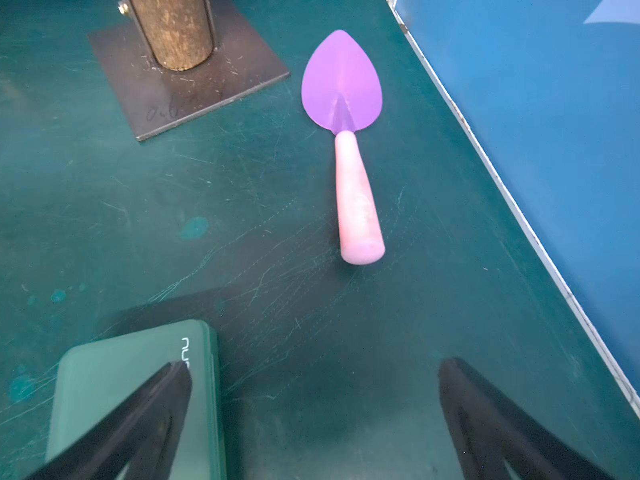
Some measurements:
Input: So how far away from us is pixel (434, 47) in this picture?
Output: 290 millimeters
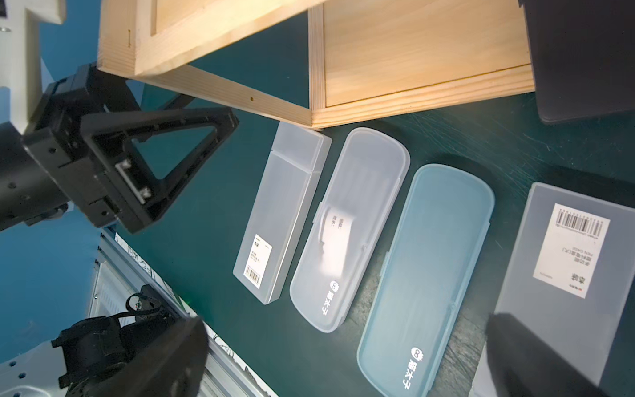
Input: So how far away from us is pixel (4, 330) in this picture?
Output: 662 millimeters
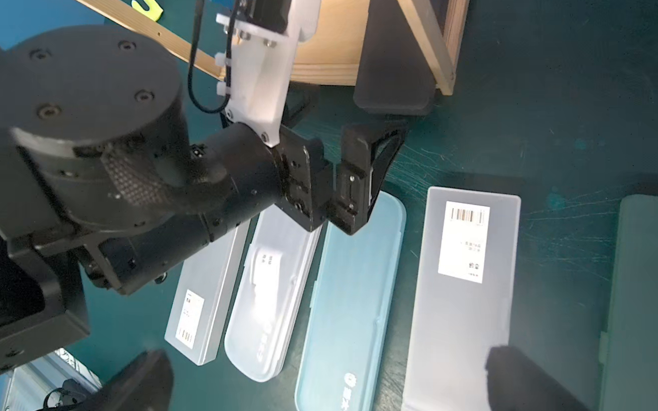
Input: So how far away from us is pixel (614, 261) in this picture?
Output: 239 millimeters
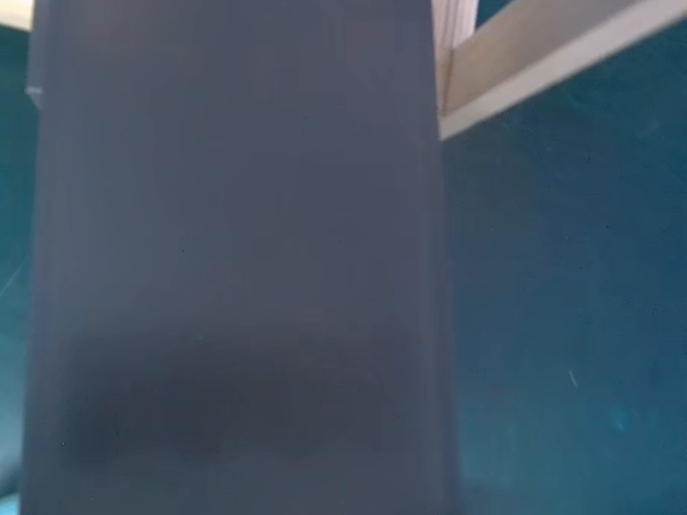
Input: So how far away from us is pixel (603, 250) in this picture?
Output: 204 millimeters
